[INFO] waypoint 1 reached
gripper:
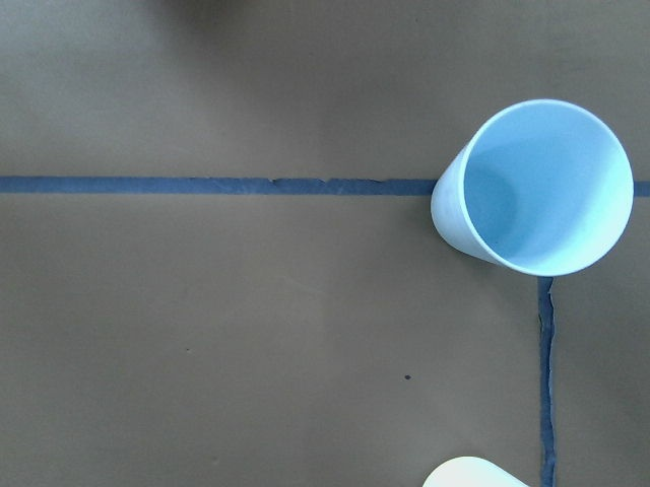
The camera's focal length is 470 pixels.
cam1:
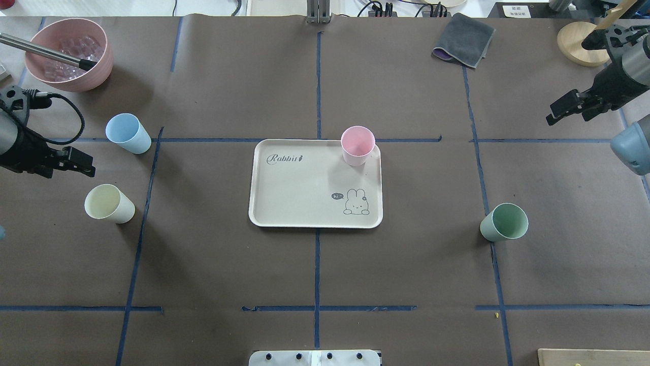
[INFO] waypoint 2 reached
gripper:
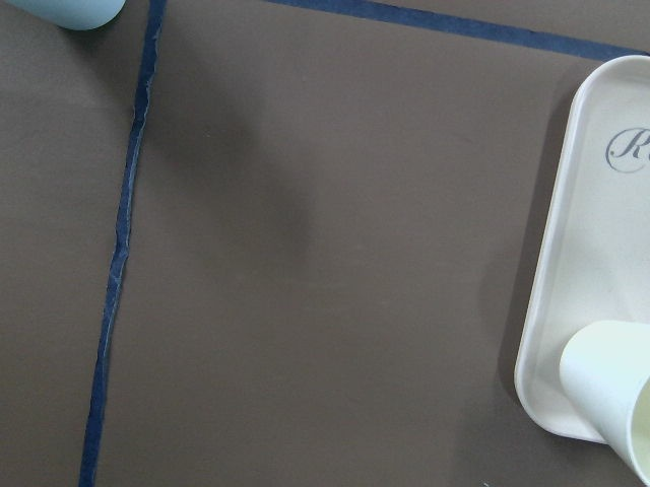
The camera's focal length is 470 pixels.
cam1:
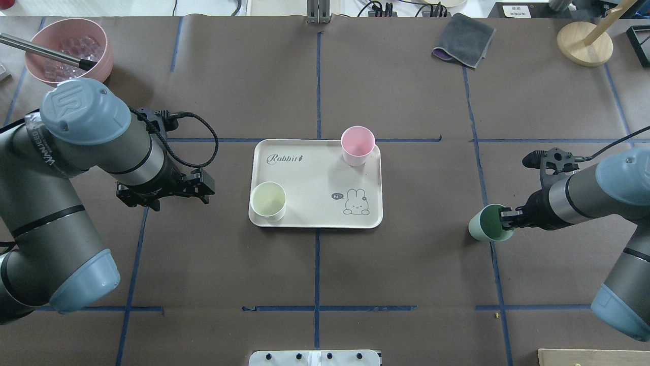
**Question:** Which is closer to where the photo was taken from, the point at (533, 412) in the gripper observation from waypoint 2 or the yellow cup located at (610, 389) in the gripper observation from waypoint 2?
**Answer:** the yellow cup located at (610, 389) in the gripper observation from waypoint 2

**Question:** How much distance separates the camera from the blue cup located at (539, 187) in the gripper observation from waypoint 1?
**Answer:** around 10.0in

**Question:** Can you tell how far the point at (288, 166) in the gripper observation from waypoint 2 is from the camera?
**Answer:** around 10.7in

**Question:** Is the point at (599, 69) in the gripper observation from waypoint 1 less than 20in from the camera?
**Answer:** yes

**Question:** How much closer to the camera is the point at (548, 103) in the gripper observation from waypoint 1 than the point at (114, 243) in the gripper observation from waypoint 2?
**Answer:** 3.0in

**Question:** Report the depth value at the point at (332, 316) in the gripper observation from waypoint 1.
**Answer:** around 10.7in

